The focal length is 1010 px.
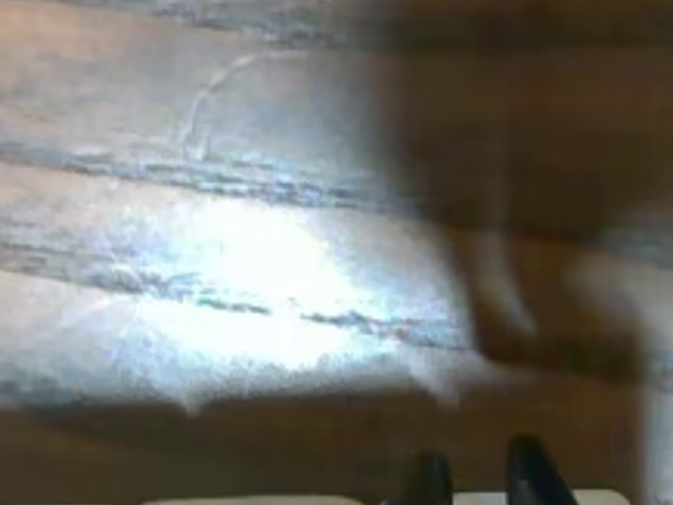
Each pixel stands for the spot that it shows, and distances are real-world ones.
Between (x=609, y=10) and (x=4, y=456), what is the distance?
0.090m

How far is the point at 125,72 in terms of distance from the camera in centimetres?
10.7

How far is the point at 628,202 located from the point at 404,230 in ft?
0.079

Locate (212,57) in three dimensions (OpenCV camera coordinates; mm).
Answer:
(-13, -20, 105)

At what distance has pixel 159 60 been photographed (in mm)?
106

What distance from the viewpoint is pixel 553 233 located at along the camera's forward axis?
0.348ft

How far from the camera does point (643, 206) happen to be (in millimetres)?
103

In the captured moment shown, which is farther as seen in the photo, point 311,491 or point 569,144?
point 311,491

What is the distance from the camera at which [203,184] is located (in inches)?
4.37

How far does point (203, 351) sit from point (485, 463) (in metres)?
0.035

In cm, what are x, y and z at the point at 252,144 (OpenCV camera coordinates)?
(-0.9, -1.2, 10.8)

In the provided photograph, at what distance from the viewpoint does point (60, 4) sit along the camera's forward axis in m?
0.106

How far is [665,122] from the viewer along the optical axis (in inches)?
3.90

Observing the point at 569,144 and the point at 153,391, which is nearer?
the point at 569,144

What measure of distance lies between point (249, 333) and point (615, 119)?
48mm

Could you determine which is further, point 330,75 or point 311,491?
point 311,491

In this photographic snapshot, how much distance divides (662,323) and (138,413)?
6.2 cm

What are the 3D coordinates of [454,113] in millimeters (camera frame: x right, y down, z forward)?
(12, -14, 103)

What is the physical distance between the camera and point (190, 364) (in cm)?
12.0

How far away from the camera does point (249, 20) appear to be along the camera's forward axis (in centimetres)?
10.3
